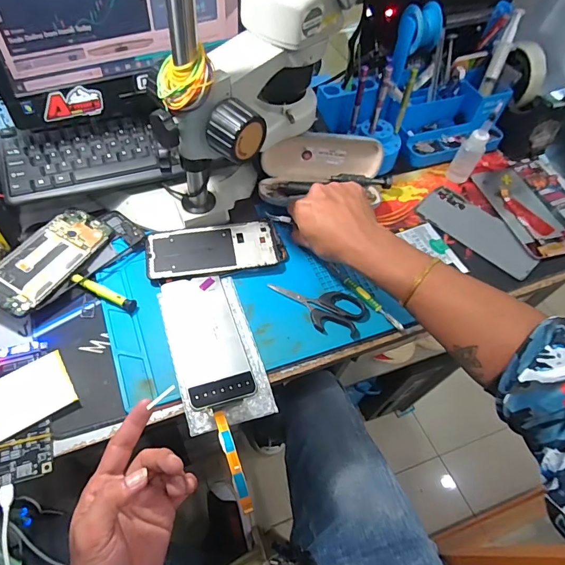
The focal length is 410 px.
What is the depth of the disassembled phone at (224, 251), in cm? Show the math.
Edge pixels: (146, 259), (282, 242)
Real size parallel to the image plane ≈ 17.1 cm
Apparent size = √((282 − 146)² + (259 − 242)²) = 137 px
Distance = focal length × real size / apparent size = 410 × 17.1 / 137 = 51.2 cm
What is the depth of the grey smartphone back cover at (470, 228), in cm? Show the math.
Edge pixels: (426, 196), (535, 267)
Real size parallel to the image plane ≈ 17.3 cm
Apparent size = √((535 − 426)² + (267 − 196)²) = 130 px
Distance = focal length × real size / apparent size = 410 × 17.3 / 130 = 54.6 cm
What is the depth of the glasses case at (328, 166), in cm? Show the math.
Edge pixels: (258, 185), (383, 150)
Real size parallel to the image plane ≈ 17.2 cm
Apparent size = √((383 − 258)² + (185 − 150)²) = 130 px
Distance = focal length × real size / apparent size = 410 × 17.2 / 130 = 54.2 cm
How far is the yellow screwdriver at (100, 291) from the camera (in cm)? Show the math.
Edge pixels: (71, 277), (136, 309)
Real size parallel to the image plane ≈ 8.5 cm
Apparent size = √((136 − 71)² + (309 − 277)²) = 72 px
Distance = focal length × real size / apparent size = 410 × 8.5 / 72 = 48.4 cm
